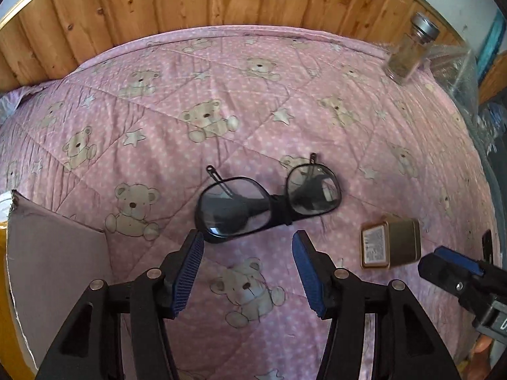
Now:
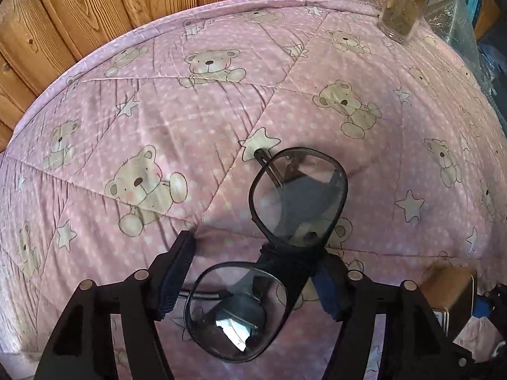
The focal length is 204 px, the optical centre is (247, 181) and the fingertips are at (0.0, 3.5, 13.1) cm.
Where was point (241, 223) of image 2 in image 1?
[265, 148]
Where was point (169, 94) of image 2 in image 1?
[232, 76]
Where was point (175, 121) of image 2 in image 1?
[235, 92]
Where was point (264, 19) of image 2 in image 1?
[299, 46]
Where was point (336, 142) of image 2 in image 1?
[326, 125]
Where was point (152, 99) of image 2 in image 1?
[220, 76]
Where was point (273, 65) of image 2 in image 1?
[298, 77]
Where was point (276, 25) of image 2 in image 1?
[306, 52]
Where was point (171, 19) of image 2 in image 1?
[236, 28]
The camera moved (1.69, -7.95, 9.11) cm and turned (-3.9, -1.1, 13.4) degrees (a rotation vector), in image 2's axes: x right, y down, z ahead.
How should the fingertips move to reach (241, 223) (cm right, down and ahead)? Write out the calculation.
In image 1: (265, 148)
Lens distortion: small
With the camera's turn undone = (265, 148) rotated by (3.9, 1.1, -13.4) degrees = (259, 130)
Shift in y = 130 - 223 = -93 px
Pixels from centre = 130 - 181 = -51 px
Depth = (focal length * move down - pixels from centre * move ahead) / shift = (204 * (-7.95) - (-51) * 9.11) / (-93) = (-1621.8 - (-464.61)) / (-93) = -1157.19 / (-93) = 12.4 cm
Right of the camera = (x - centre x) * depth / focal length = (241 - 247) * 12.4 / 204 = -0.4 cm
Down from the camera = (y - centre y) * depth / focal length = (223 - 181) * 12.4 / 204 = 2.6 cm
Offset = (right, down, depth) - fingertips = (-0.4, 2.6, 12.4) - (0.0, 3.5, 13.1) = (-0.4, -0.9, -0.7) cm
If I closed now, would that point be between the fingertips? yes
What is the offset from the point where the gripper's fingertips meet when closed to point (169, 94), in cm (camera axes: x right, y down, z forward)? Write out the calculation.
In image 1: (232, 76)
Lens distortion: too large to triangulate
Depth by eye ~ 15.8 cm
Right of the camera ~ -6.8 cm
Down from the camera ~ -7.6 cm
Offset = (right, down, depth) - fingertips = (-6.8, -7.6, 15.8) - (0.0, 3.5, 13.1) = (-6.8, -11.1, 2.7) cm
If I closed now, would that point be between the fingertips? no
